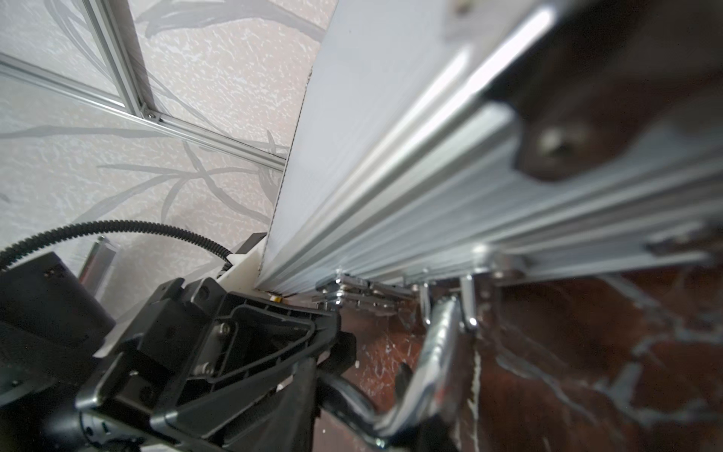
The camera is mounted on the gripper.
- depth reading for the point at (105,431): 13.7cm
- Euclidean the point at (483,109)–the point at (199,417): 15.0cm
- sensor-to-point at (185,384) distance: 12.0cm
- the point at (266,219) → the point at (100,292) length: 37.6cm
